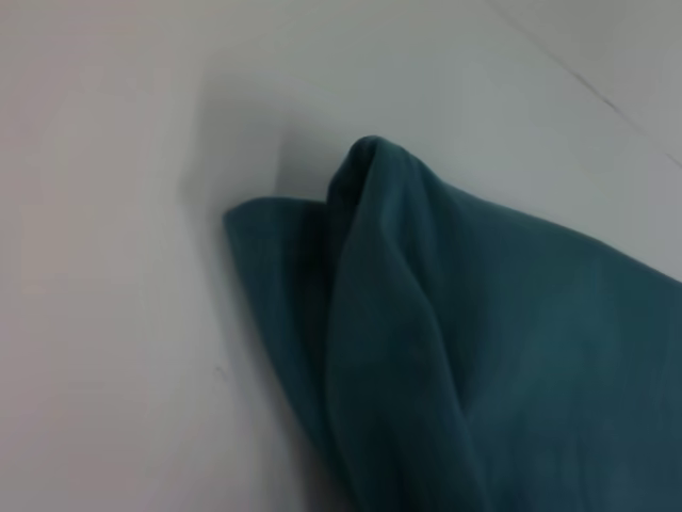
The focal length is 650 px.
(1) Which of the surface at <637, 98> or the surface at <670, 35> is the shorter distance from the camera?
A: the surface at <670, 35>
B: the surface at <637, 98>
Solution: B
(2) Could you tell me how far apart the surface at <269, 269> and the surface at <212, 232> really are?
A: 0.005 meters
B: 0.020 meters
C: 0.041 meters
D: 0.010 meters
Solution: B
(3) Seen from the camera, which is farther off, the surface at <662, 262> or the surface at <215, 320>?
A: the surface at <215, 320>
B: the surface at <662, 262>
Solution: B
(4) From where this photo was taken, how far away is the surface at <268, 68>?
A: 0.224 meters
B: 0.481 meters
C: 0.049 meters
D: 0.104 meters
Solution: A
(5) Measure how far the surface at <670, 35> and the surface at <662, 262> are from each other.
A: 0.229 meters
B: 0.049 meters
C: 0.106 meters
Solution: A
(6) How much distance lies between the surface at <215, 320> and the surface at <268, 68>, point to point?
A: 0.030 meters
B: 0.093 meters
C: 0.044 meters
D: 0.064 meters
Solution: B
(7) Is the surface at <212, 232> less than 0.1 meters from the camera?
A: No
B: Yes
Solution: A
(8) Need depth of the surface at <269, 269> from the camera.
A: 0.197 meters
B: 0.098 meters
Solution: A
